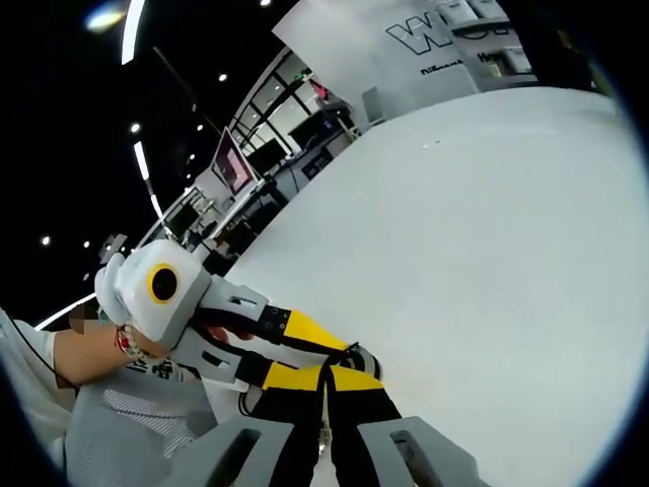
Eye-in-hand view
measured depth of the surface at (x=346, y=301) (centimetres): 20.9
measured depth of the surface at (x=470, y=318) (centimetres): 12.0
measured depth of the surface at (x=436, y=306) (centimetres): 14.4
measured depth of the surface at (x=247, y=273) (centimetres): 44.7
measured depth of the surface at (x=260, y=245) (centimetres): 54.1
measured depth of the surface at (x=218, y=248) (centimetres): 366.7
